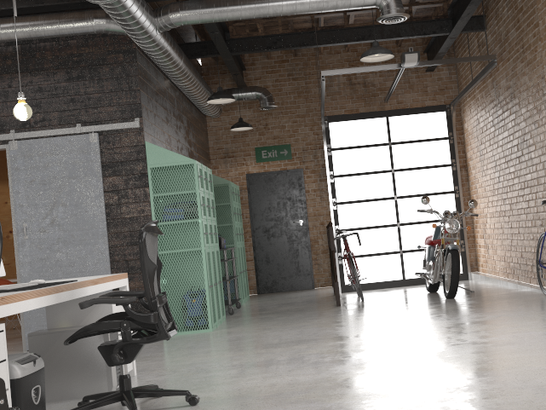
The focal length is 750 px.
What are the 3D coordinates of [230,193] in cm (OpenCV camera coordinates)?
(-62, -16, 1125)

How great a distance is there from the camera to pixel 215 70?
43.8 feet

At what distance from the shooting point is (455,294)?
9006 millimetres

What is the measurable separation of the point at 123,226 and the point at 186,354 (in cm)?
211

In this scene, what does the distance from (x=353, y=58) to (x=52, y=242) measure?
688 centimetres

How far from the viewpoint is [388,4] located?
7.50m

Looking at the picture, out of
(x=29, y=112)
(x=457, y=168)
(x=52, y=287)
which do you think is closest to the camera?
(x=52, y=287)

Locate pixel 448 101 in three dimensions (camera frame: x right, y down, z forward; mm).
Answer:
(3077, -1826, 13049)

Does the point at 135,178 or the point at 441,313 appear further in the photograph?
the point at 135,178

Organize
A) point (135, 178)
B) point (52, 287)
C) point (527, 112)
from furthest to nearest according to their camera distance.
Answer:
point (527, 112), point (135, 178), point (52, 287)

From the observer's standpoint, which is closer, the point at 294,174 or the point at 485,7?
the point at 485,7

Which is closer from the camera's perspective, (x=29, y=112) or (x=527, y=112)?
(x=29, y=112)

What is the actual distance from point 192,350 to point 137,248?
5.87ft

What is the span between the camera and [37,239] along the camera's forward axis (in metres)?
8.24

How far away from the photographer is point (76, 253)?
8.21 meters

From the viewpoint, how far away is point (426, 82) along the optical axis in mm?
13092

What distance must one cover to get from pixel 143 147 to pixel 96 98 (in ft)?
2.38

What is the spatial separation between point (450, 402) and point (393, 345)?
2.04 meters

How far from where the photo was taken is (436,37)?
12001 millimetres

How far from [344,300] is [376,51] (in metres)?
4.38

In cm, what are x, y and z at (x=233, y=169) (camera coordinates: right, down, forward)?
(-67, -62, 1324)

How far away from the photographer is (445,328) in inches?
251

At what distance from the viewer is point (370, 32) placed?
10697mm
